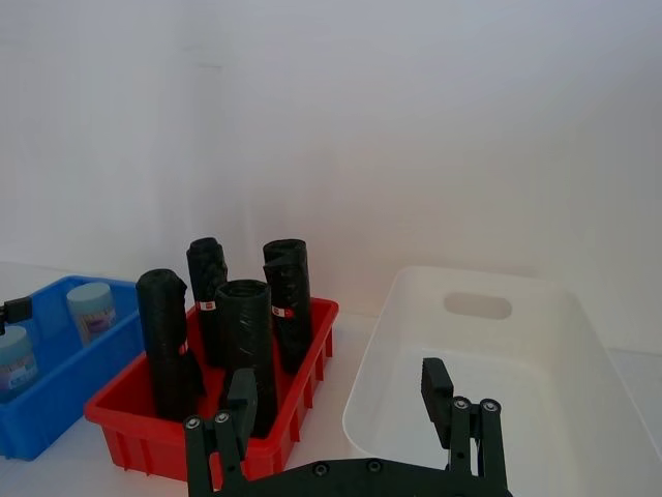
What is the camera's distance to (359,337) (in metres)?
0.567

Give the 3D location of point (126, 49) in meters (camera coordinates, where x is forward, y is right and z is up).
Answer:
(0.569, -0.286, 0.282)

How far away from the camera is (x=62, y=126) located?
64.7 centimetres

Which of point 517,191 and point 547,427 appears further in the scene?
point 517,191

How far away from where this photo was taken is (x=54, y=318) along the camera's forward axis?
0.560m

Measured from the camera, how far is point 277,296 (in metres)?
0.446

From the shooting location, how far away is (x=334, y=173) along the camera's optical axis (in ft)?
1.813

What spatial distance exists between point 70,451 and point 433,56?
565 mm

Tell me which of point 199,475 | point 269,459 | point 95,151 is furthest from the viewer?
point 95,151

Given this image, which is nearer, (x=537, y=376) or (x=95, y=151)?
(x=537, y=376)

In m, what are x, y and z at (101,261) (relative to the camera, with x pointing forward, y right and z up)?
(0.734, -0.413, -0.022)

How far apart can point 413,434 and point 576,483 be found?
0.464ft

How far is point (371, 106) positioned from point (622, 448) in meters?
0.418

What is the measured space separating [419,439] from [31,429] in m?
0.366

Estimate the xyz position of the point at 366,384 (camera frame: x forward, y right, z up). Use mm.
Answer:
(346, 31, -115)

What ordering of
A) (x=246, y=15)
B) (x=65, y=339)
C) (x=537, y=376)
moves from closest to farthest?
(x=537, y=376) → (x=246, y=15) → (x=65, y=339)

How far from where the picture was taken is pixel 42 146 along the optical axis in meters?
0.672

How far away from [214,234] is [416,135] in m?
0.342

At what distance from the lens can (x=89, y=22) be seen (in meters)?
0.569

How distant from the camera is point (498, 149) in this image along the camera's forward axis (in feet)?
1.585

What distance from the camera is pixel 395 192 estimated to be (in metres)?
0.538

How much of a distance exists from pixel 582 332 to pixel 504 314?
0.338 feet

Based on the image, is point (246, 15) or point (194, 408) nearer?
point (194, 408)
